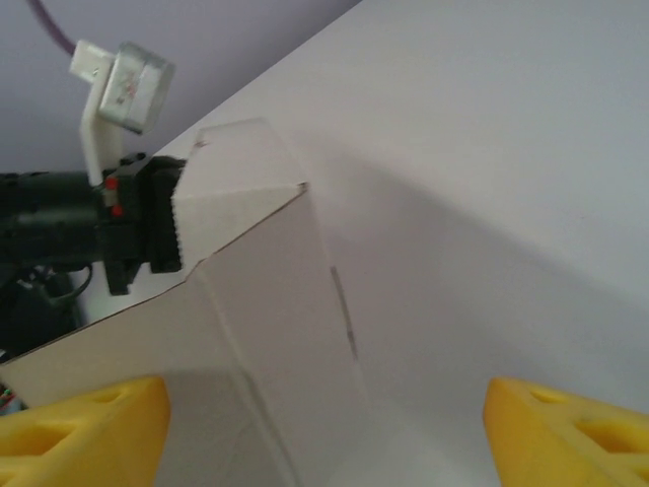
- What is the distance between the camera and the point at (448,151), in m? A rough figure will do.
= 0.38
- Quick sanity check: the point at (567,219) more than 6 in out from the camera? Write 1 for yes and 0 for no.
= 1
